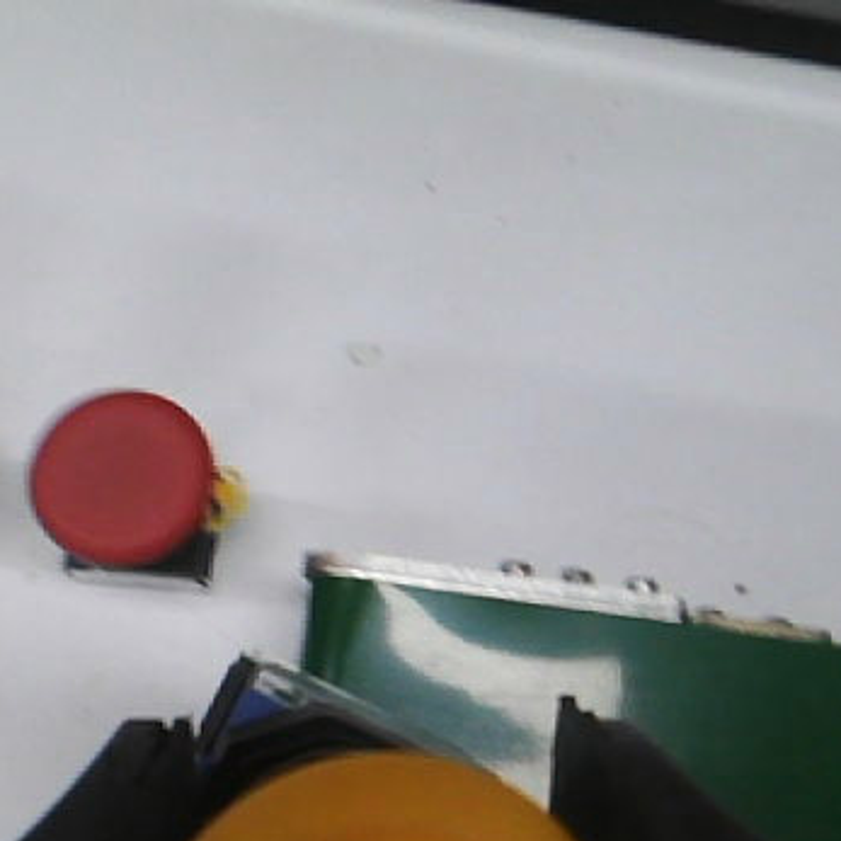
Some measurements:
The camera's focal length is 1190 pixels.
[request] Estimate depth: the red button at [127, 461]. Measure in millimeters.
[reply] ~246 mm
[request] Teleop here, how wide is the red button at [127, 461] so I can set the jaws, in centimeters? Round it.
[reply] ~4 cm
